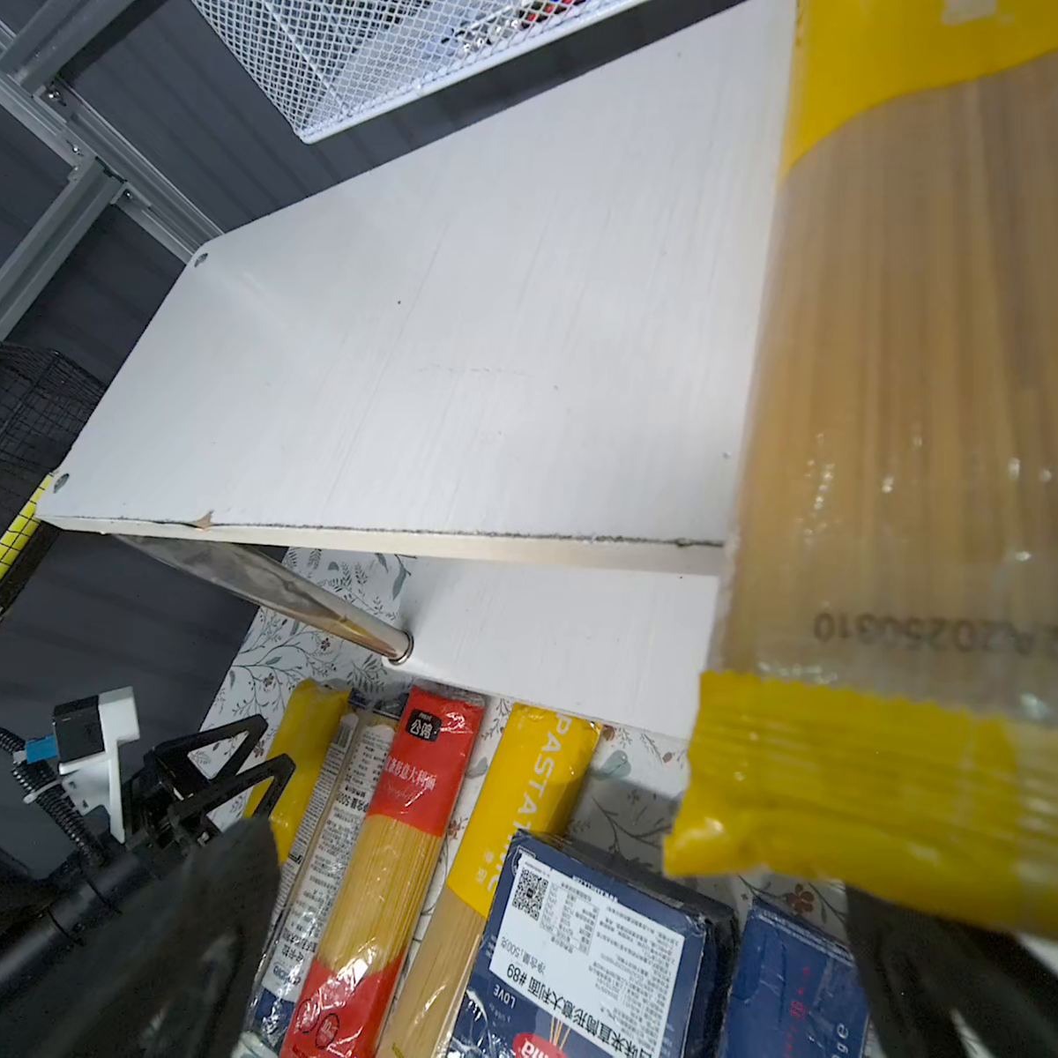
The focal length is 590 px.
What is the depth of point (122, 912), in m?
0.397
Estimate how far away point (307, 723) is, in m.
0.614
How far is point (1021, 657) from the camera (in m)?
0.067
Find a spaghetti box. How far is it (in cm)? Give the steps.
Pixel: (600, 975)
Opposite edges: (481, 943), (724, 997)
Size in the image = √((724 - 481)² + (997 - 943)²) = 249 px
True size ≈ 15.0 cm
Depth = focal length · true size / size in the image = 590 · 15.0 / 249 = 35.5 cm
